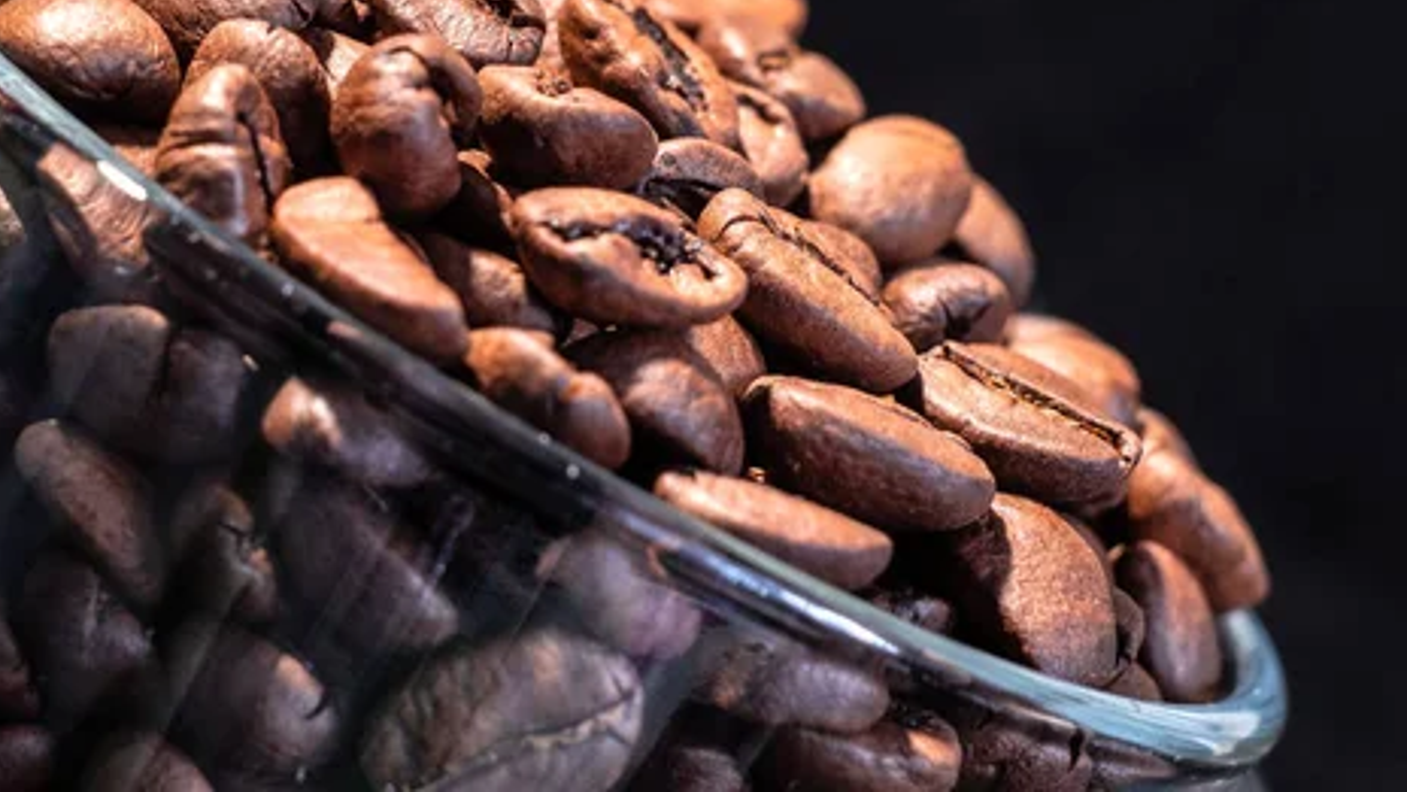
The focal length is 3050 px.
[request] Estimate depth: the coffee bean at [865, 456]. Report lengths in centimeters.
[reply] Approximately 13.0 cm.
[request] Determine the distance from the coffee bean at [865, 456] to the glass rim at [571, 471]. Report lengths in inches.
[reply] Roughly 0.7 in.
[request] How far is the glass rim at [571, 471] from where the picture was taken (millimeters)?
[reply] The depth is 119 mm.
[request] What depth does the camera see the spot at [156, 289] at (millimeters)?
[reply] I'd say 122 mm.
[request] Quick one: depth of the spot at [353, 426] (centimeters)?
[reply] The camera is 12.0 cm from the spot at [353, 426].
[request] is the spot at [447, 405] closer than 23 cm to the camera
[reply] yes
